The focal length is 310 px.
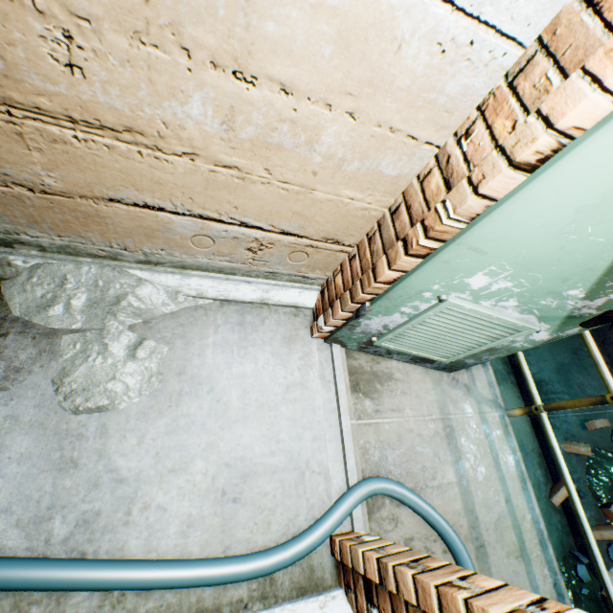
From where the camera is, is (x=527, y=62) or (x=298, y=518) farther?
(x=298, y=518)

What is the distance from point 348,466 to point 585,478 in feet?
12.3

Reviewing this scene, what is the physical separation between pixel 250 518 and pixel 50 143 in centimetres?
175

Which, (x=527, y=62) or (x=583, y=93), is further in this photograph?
(x=527, y=62)

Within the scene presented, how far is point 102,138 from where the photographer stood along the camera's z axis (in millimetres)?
1006

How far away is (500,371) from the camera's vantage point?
406 centimetres

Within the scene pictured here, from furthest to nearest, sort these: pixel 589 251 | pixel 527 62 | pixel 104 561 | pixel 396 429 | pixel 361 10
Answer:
pixel 396 429 → pixel 104 561 → pixel 589 251 → pixel 527 62 → pixel 361 10

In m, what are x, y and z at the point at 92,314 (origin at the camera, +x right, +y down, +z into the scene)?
(-1.12, 0.04, 1.60)

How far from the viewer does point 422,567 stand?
1099 millimetres

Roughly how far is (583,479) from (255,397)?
4.28m

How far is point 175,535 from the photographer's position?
137cm

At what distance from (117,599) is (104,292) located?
4.40ft

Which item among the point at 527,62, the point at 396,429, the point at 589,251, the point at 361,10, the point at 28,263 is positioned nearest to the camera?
the point at 361,10

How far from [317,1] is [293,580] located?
7.13 ft

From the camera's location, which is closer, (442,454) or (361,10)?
(361,10)

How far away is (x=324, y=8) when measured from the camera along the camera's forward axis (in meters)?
0.75

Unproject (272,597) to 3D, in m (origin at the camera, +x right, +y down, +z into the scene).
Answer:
(-0.16, 1.34, 1.41)

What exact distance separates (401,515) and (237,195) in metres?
1.95

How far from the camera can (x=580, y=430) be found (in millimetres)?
3881

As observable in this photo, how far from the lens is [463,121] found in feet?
3.46

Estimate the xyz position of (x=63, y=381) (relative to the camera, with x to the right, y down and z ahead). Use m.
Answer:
(-1.14, 0.35, 1.44)

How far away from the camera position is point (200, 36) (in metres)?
0.78

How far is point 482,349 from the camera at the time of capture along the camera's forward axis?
185 centimetres
